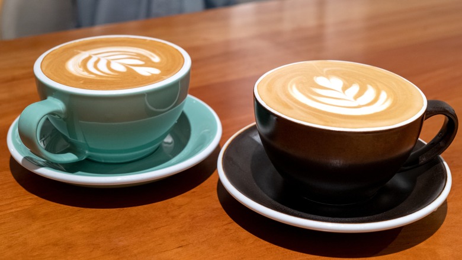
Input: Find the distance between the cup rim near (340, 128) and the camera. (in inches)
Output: 18.3 inches
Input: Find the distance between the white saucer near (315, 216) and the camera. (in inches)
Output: 19.0 inches
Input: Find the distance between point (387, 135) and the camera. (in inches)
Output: 18.4 inches
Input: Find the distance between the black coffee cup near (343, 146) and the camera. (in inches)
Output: 18.4 inches
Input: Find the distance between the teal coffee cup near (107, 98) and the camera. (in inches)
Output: 20.5 inches
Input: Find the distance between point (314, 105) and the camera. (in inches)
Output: 19.5 inches
